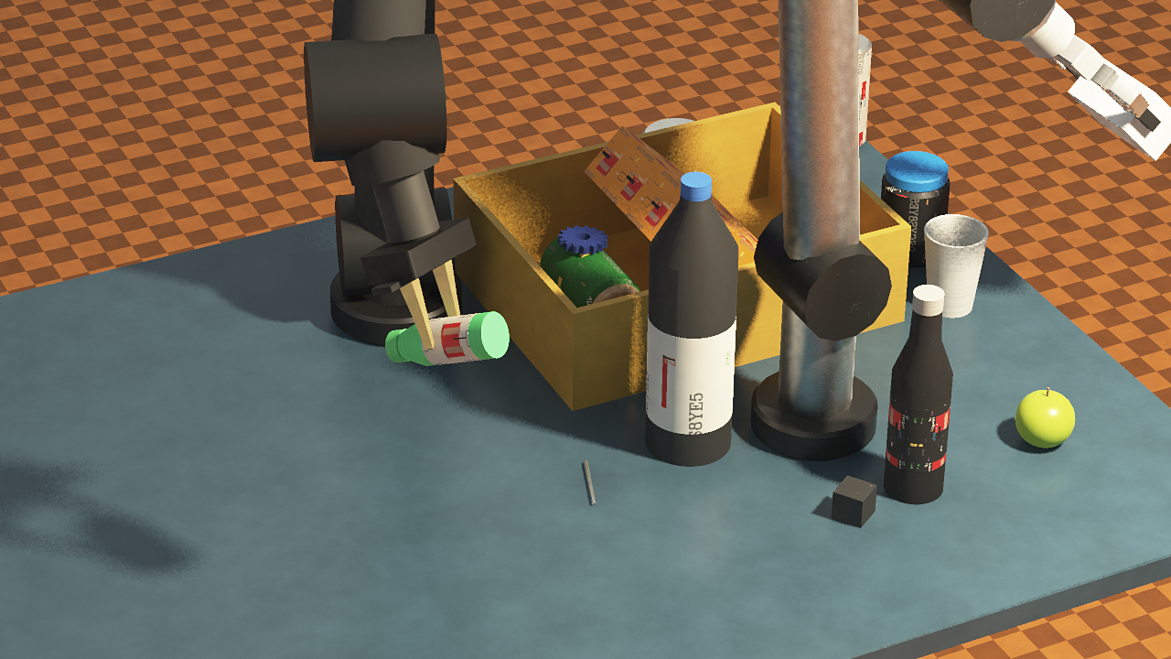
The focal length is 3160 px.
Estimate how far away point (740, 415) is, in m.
3.275
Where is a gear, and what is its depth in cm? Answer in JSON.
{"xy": [583, 240], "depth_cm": 340.2}
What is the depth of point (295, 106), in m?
5.190
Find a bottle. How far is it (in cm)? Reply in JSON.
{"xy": [691, 330], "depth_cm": 310.8}
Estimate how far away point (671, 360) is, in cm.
313.3
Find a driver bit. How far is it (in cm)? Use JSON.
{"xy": [589, 482], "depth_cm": 316.7}
